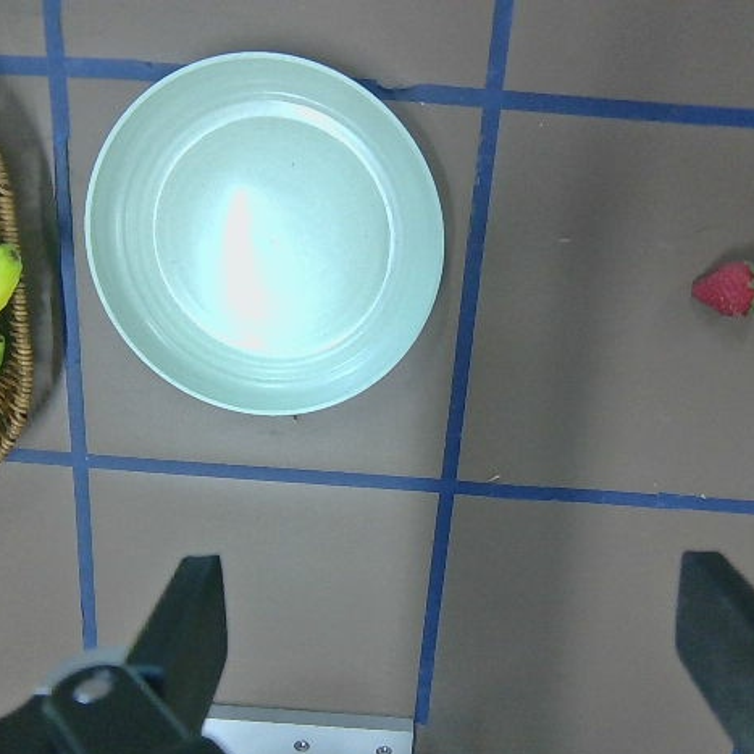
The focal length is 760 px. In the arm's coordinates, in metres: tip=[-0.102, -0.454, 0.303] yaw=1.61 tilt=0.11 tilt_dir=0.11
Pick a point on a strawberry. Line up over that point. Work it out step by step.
Strawberry: pixel (728, 289)
Spot straight below the gripper: (422, 301)
Gap right in the image ≈ 0.169 m
Gap up in the image ≈ 0.004 m
Image right, in the arm's axes = (cos(yaw), sin(yaw)) = (cos(1.61), sin(1.61)) = (-0.039, 0.999)
Image up, in the arm's axes = (-sin(yaw), cos(yaw)) = (-0.999, -0.039)
Move = gap right · image right + gap up · image up = 0.169 · (-0.039, 0.999) + 0.004 · (-0.999, -0.039) = (-0.011, 0.169) m
Goal = tip + move = (-0.102, -0.454) + (-0.011, 0.169) = (-0.113, -0.285) m
Distance to move = √((-0.011)² + 0.169²) = 0.169 m
Already lined up (within 0.02 m)? 0.169 ≥ 0.02, so no
